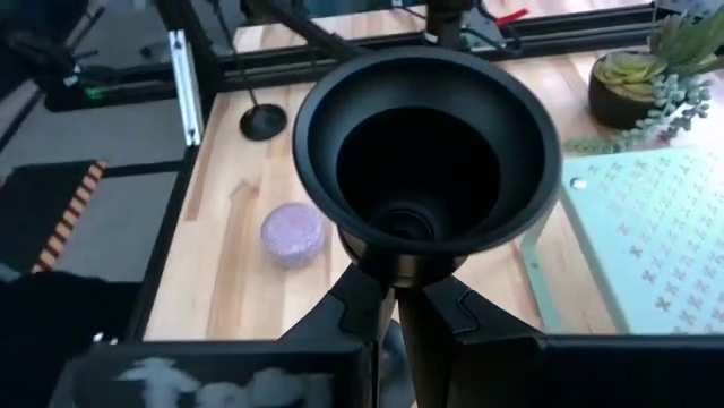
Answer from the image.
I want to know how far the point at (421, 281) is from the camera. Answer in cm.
7.0cm
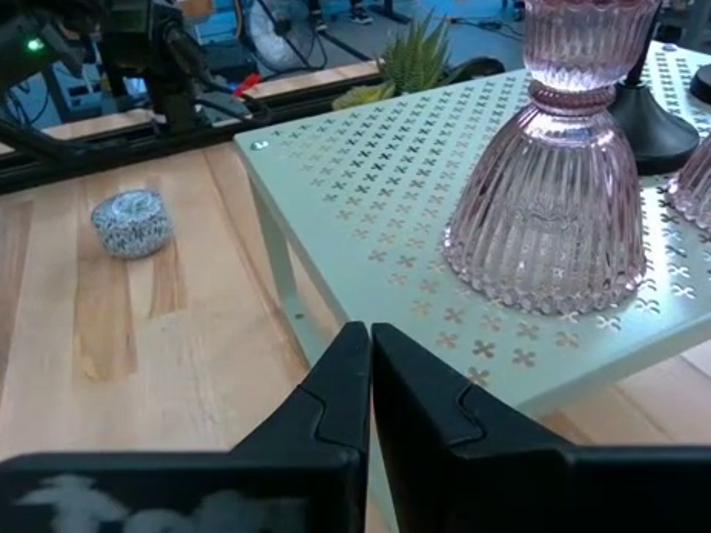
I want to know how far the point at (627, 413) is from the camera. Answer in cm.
28.6cm
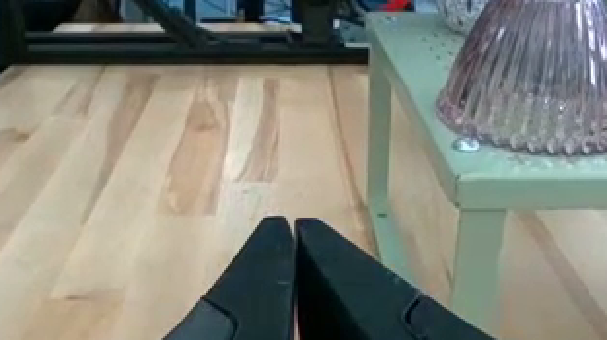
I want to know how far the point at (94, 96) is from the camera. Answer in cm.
63.4cm
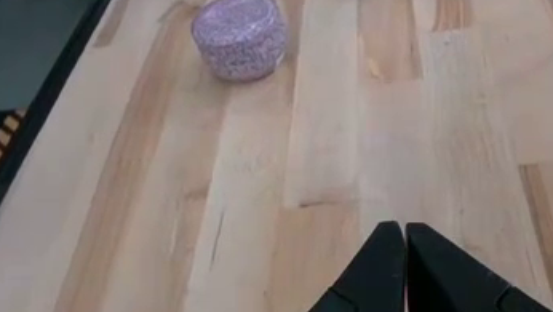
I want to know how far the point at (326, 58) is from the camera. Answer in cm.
37.2cm
